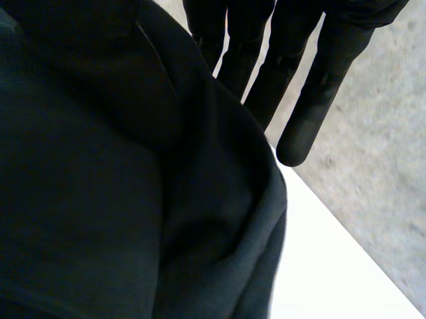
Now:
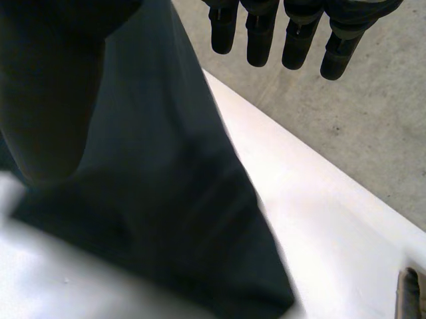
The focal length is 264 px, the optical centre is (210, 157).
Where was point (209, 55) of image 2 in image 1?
hidden
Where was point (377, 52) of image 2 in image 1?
[389, 89]
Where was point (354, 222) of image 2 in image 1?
[334, 275]
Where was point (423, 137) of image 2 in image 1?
[418, 190]
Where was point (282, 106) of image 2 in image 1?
[276, 125]
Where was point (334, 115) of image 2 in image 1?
[329, 146]
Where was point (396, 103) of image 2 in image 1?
[397, 148]
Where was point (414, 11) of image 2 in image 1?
out of view
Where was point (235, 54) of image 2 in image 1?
hidden
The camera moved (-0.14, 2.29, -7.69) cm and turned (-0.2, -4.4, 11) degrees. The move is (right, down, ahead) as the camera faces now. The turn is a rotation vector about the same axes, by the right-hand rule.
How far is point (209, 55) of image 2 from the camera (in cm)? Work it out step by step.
Same point in image 1: hidden, so can't triangulate
Depth by eye ≈ 80.2 cm
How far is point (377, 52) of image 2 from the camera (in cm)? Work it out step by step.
Same point in image 1: (389, 89)
Lens distortion: small
With the camera's turn undone = (389, 89) rotated by (0.2, 4.4, -11) degrees = (403, 47)
Disparity in x = 403 - 377 = 26 px
Pixels from centre = 403 - 210 = 193 px
Depth = (focal length × move right - pixels from centre × move ahead) / disparity = (264 × (-0.14) - 193 × (-7.69)) / 26 = (-36.96 - (-1484.17)) / 26 = 1447.21 / 26 = 55.7 cm
